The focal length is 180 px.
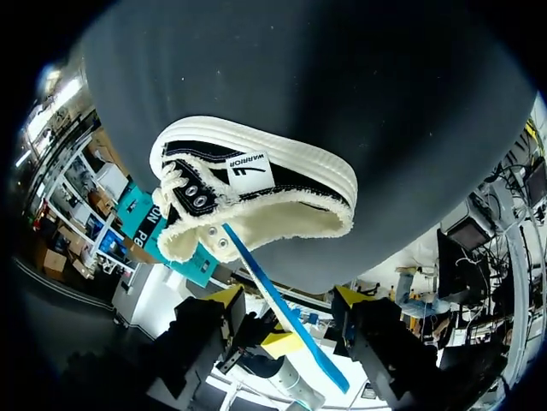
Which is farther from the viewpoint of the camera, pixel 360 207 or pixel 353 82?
pixel 360 207

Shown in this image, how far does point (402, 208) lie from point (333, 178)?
0.10 meters

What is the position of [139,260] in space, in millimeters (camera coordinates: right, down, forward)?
(-1769, 515, 1610)

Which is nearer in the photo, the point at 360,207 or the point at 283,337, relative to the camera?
the point at 283,337

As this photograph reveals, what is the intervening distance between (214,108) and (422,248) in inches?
75.07

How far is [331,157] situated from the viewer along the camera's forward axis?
0.15 metres

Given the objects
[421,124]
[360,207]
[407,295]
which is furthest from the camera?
[407,295]

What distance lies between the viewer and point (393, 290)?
2.36 m

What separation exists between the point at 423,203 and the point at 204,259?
604mm

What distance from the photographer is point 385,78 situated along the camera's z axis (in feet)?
0.26

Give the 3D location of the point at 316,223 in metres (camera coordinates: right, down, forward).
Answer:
(0.032, 0.006, 0.180)

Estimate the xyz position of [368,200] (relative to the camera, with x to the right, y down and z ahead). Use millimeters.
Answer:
(90, -19, 179)

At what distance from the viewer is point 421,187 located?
0.440ft

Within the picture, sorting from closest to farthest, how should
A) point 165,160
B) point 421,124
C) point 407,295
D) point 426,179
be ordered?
point 421,124 < point 426,179 < point 165,160 < point 407,295

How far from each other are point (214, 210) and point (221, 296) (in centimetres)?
5.7

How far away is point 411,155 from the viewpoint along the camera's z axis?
117 millimetres

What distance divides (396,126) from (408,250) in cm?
183.2

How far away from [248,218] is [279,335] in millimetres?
126

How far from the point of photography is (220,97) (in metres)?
0.14

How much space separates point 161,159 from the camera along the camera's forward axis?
0.512 ft

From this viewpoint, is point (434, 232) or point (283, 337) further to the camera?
point (434, 232)

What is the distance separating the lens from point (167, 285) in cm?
266.3

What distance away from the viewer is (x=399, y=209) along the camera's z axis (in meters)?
0.17
